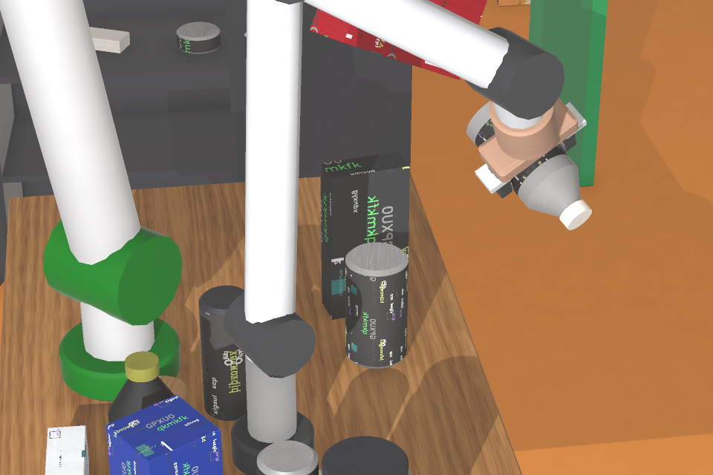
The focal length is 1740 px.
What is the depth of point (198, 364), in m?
1.852
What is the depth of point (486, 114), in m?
1.730
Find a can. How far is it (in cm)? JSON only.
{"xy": [221, 357], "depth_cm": 172.0}
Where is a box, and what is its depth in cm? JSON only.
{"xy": [359, 215], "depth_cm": 187.2}
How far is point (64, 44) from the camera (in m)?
1.573
